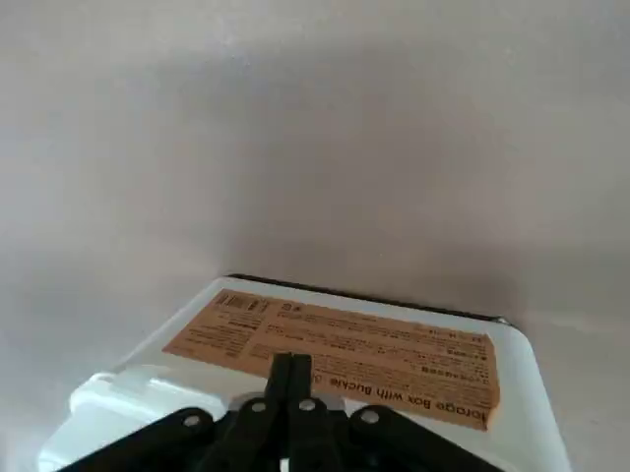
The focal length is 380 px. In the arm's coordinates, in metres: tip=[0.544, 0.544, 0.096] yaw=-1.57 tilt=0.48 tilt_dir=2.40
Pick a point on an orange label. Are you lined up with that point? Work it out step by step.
Orange label: pixel (344, 342)
Where the gripper would land: (350, 267)
Offset right in the image ~ 0.010 m
Offset up in the image ~ -0.014 m
Image right, in the arm's axes = (cos(yaw), sin(yaw)) = (cos(-1.57), sin(-1.57)) = (0.001, -1.000)
Image up, in the arm's axes = (-sin(yaw), cos(yaw)) = (1.000, 0.001)
Move = offset right * image right + offset up * image up = 0.010 * (0.001, -1.000) + (-0.014) * (1.000, 0.001) = (-0.014, -0.010) m
Goal = tip + move = (0.544, 0.544) + (-0.014, -0.010) = (0.530, 0.534) m
Length of the move = sqrt((-0.014)**2 + (-0.010)**2) = 0.017 m
Lined up (within 0.02 m)? 0.017 < 0.02, so yes
